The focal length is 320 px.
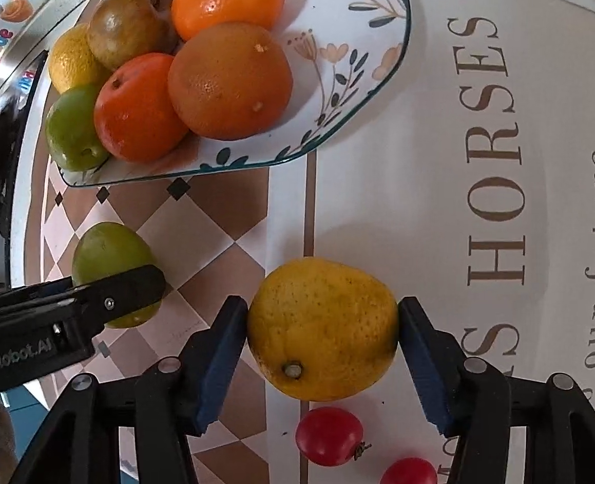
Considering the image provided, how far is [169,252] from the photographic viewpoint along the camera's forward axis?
0.18 metres

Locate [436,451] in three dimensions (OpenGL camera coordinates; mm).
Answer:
(68, -109, -124)

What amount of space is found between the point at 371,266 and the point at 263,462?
13.6cm

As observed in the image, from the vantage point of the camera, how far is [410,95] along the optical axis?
5.22 inches

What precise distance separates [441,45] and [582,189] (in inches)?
3.98

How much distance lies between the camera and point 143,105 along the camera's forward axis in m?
0.13

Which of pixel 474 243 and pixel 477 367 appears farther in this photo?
pixel 474 243

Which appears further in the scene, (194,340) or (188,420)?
(194,340)

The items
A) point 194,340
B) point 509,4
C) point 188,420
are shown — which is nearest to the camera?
point 188,420

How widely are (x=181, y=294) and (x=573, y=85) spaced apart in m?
0.25

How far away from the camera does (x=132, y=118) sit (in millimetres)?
129

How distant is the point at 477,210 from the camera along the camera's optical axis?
12.2 cm

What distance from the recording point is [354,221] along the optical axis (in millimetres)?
142

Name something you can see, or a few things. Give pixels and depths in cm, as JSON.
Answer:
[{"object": "green fruit", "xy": [108, 248], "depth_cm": 14.0}, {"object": "yellow citrus fruit", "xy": [324, 335], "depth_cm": 8.7}, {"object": "plate", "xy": [354, 27], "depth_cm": 13.1}]

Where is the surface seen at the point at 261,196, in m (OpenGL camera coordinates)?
(-0.018, 0.023, -0.158)

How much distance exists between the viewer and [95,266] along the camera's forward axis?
137 mm

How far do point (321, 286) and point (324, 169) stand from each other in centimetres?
7.1

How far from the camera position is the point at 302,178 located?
0.15 metres
